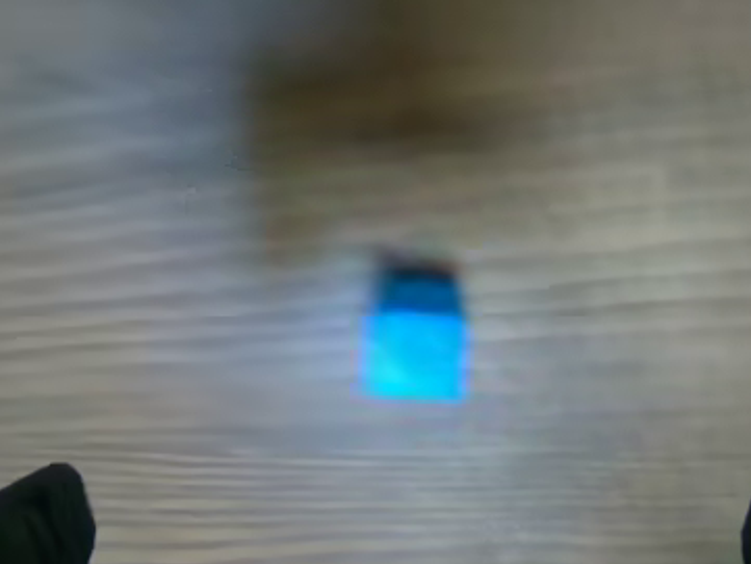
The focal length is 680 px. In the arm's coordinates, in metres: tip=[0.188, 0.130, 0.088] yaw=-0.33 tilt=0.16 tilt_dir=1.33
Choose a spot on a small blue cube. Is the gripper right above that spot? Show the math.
Small blue cube: pixel (417, 342)
Where the gripper would land: (423, 310)
Offset right in the image: about -0.001 m
Offset up in the image: about -0.009 m
Image right, in the arm's axes = (cos(yaw), sin(yaw)) = (cos(-0.33), sin(-0.33)) = (0.946, -0.324)
Image up, in the arm's axes = (-sin(yaw), cos(yaw)) = (0.324, 0.946)
Move = offset right * image right + offset up * image up = -0.001 * (0.946, -0.324) + (-0.009) * (0.324, 0.946) = (-0.004, -0.008) m
New position = tip + move = (0.188, 0.130) + (-0.004, -0.008) = (0.184, 0.122) m
Distance to move = sqrt((-0.004)^2 + (-0.008)^2) = 0.009 m
Lined up (within 0.02 m)? 0.009 < 0.02, so yes
